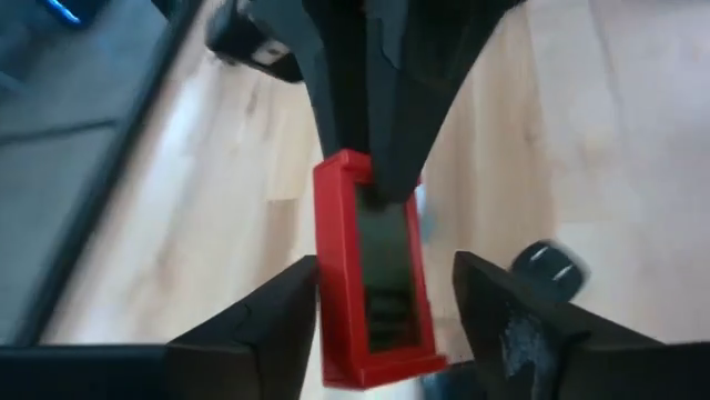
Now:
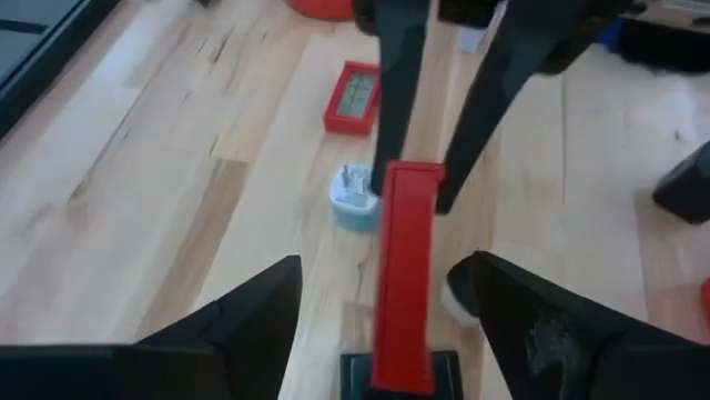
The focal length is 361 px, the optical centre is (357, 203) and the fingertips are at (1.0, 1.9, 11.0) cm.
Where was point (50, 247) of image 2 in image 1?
[150, 308]
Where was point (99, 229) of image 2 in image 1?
[184, 285]
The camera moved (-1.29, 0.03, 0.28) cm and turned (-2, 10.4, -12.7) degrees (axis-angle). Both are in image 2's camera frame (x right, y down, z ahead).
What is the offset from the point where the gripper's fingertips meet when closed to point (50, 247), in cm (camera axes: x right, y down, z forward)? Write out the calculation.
Match in image 1: (150, 308)
Lens distortion: small, but the parallax is too slight for a reliable depth
Estimated depth ≈ 25.1 cm
Right of the camera ≈ -21.7 cm
Down from the camera ≈ 3.1 cm
From the fingertips = (right, down, depth) - fingertips = (-21.7, 3.1, 25.1) - (1.0, 1.9, 11.0) = (-22.7, 1.2, 14.1) cm
Would the fingertips close on that exact spot? no
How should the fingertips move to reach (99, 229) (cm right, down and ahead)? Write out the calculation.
Match in image 1: (184, 285)
Lens distortion: small, but the parallax is too slight for a reliable depth
Estimated depth ≈ 25.4 cm
Right of the camera ≈ -18.4 cm
Down from the camera ≈ 1.8 cm
From the fingertips = (right, down, depth) - fingertips = (-18.4, 1.8, 25.4) - (1.0, 1.9, 11.0) = (-19.4, -0.1, 14.4) cm
Would the fingertips close on that exact spot? no
